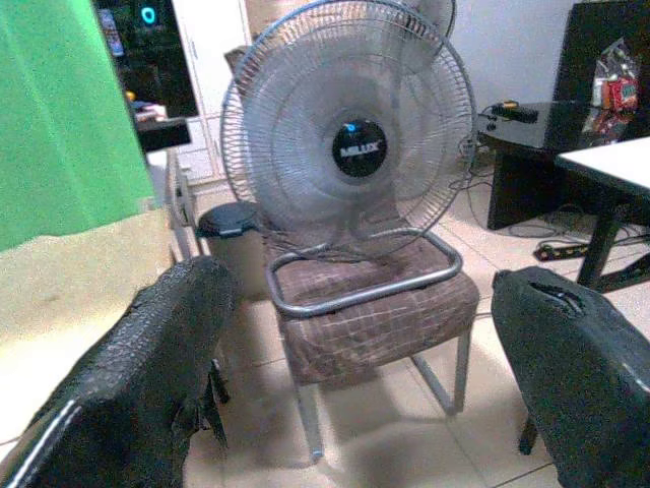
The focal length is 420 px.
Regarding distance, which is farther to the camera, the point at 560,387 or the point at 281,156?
the point at 281,156

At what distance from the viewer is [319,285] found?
82.3cm

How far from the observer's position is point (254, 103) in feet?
2.060

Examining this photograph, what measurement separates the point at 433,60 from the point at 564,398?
665 mm

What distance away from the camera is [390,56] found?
632 millimetres

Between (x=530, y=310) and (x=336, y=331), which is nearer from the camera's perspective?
(x=530, y=310)

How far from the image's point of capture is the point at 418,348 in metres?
0.795

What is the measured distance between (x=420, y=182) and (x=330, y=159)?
0.185 metres

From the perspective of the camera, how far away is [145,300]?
0.242 feet

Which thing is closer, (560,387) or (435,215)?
(560,387)

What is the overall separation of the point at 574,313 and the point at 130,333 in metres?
0.076

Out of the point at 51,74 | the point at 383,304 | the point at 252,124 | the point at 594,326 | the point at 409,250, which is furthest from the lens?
the point at 409,250

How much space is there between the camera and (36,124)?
43.9 cm

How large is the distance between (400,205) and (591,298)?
68.5 cm

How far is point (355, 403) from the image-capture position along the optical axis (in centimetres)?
101.2

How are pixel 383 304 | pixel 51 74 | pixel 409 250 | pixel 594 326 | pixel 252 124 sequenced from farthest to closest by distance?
pixel 409 250 → pixel 383 304 → pixel 252 124 → pixel 51 74 → pixel 594 326

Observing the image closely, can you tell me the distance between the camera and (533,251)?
1494 millimetres

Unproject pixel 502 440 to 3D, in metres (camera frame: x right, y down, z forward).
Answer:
(0.379, 0.430, 0.897)

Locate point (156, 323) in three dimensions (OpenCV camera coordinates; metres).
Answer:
(-0.028, 0.013, 0.068)

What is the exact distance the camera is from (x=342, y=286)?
814mm

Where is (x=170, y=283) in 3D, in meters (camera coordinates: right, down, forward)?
(-0.030, 0.008, 0.080)

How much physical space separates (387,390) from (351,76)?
29.48 inches
